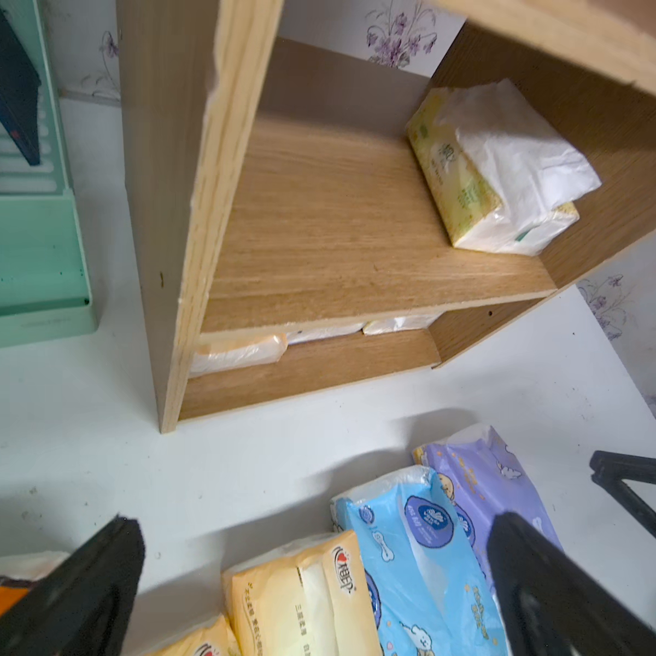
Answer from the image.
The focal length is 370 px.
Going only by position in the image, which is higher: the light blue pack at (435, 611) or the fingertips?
The fingertips
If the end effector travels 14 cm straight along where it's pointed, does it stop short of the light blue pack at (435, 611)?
No
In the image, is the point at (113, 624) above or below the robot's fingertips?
Below
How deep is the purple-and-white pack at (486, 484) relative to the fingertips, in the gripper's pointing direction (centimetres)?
Approximately 18.0 cm
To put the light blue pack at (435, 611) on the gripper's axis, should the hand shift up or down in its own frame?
Down
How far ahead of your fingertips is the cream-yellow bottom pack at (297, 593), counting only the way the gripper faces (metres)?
Approximately 0.083 m
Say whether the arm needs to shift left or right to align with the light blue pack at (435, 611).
Right
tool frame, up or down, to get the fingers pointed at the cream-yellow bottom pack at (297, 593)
Down
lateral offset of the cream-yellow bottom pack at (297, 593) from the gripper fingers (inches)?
Left by 0.6 in
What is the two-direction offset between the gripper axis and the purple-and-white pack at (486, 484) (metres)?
Right by 0.156 m, then down by 0.191 m
